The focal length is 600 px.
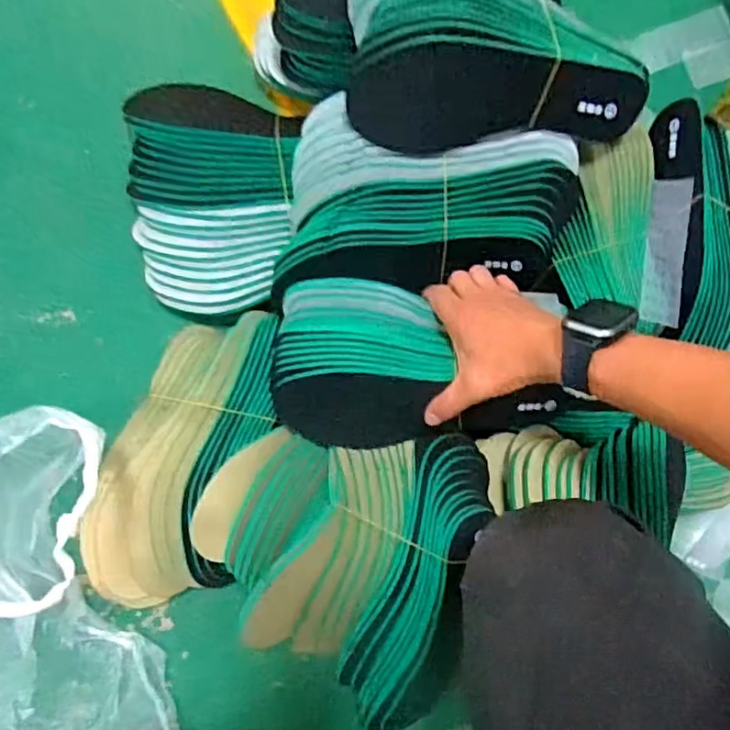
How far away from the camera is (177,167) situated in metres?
0.651

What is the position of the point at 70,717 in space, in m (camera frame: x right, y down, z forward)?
(-0.269, 0.330, 0.553)

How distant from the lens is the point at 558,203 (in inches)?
23.12

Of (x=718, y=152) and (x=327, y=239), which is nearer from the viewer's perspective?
(x=327, y=239)

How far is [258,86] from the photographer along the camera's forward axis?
2.316 ft

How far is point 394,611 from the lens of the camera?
506mm

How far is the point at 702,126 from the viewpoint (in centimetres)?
63.3

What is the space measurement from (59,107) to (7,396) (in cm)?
28.8

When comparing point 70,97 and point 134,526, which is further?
point 70,97

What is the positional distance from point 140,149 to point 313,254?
0.698 feet

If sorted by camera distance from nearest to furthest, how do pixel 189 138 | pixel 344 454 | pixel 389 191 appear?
pixel 344 454, pixel 389 191, pixel 189 138

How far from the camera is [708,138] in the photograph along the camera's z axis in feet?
2.082

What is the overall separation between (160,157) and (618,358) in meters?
0.487

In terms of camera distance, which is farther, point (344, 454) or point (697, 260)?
point (697, 260)

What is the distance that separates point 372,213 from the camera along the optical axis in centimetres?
58.3

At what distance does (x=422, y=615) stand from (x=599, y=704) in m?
0.224

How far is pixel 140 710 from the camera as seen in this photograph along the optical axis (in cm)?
54.8

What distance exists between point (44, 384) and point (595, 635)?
0.570m

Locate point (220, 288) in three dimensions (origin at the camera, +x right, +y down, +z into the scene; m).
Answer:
(-0.132, -0.065, 0.626)

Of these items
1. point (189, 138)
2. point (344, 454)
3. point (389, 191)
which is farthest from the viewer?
point (189, 138)

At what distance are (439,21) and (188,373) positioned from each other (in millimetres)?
372

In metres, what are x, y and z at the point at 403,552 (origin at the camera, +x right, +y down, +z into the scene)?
(0.036, 0.166, 0.505)

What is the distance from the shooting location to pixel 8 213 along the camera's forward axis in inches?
26.69
